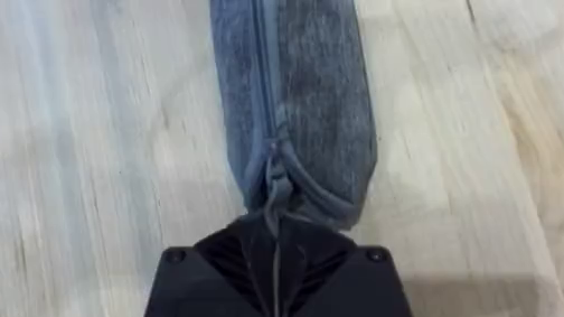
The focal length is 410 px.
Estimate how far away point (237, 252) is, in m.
0.148
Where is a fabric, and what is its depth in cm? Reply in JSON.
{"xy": [299, 124], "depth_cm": 19.3}
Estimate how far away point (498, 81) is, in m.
0.250
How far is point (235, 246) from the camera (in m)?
0.151
